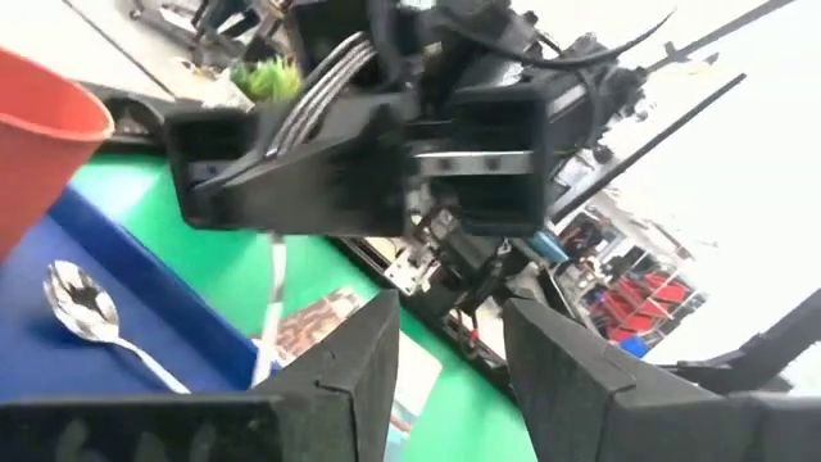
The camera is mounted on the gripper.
Input: Suppose you drive the end effector forward by 5.5 cm. Would you still come up short of the spoon at (91, 321)? Return a boolean.
Output: true
Input: Where does the spoon at (91, 321) lie vertically with respect to the gripper's line of approach, according to the wrist camera (cm)? No need to be exact.
Output: down: 8 cm
Input: Must the jaws be moved left so they line up with the spoon at (91, 321)? Return a boolean.
Output: true
